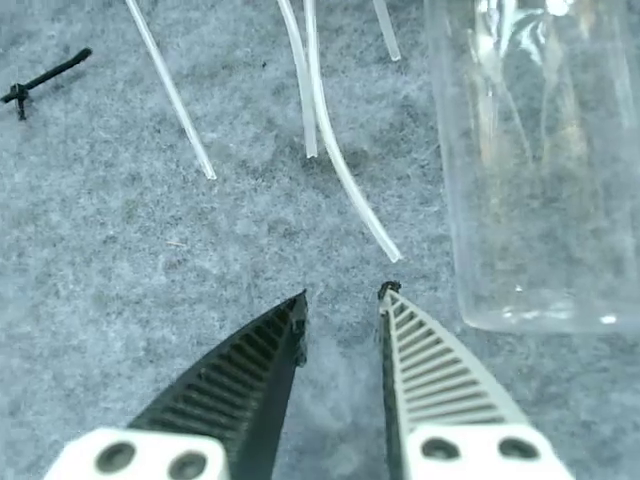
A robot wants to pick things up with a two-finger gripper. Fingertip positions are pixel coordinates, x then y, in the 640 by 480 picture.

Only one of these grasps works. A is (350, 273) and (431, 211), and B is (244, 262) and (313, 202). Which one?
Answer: A

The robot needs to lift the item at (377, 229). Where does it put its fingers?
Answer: [[349, 263], [430, 218]]

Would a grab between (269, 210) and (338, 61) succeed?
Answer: No

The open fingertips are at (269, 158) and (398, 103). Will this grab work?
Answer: Yes

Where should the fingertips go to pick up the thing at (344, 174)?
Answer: [[294, 160], [376, 122]]

